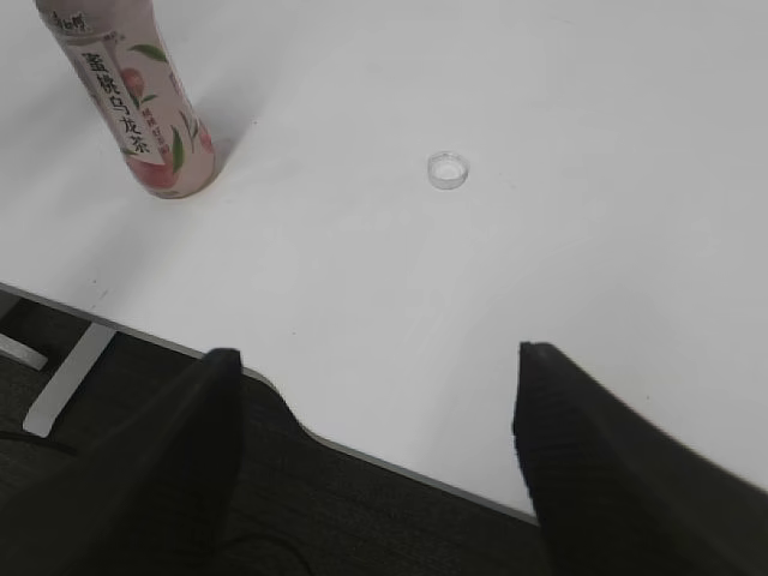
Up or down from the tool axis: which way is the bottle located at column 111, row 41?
Up.
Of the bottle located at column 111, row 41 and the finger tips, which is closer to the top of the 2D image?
The bottle located at column 111, row 41.
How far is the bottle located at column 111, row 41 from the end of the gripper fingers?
0.313 meters.
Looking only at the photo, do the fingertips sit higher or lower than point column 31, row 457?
Higher.
